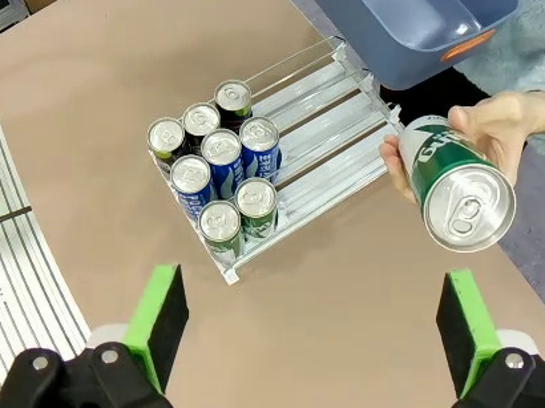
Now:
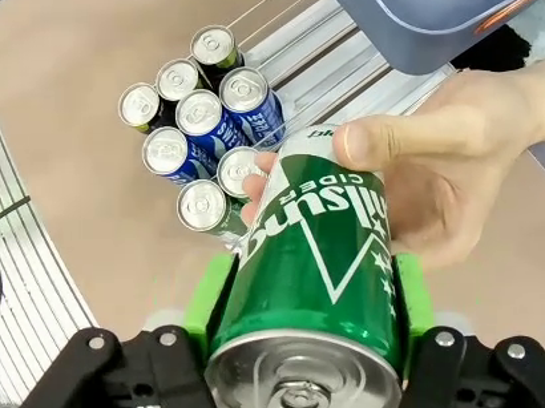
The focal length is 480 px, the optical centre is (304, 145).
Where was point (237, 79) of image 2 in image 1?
[254, 124]
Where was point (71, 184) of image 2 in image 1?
[74, 200]
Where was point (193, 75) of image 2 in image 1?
[215, 117]
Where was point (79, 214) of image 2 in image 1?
[80, 228]
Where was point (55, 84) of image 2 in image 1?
[66, 110]
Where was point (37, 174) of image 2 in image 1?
[41, 188]
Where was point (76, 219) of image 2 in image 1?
[77, 233]
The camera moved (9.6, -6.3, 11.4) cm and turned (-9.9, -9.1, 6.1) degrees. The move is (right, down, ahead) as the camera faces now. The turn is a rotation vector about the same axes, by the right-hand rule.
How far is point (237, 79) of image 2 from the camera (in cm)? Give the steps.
Same point in image 1: (254, 124)
Lens distortion: small
Without the rotation = (254, 124) rotated by (9.9, 9.1, -6.1) degrees = (324, 41)
Shift in x = 324 - 237 = 87 px
Pixels from centre = 324 - 304 = 20 px
Depth = (focal length * move right - pixels from centre * move ahead) / shift = (480 * 9.6 - 20 * 11.4) / 87 = (4608 - 228) / 87 = 4380 / 87 = 50.3 cm
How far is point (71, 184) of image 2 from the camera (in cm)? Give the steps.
Same point in image 1: (74, 200)
Lens distortion: too large to triangulate
Depth: about 64.7 cm
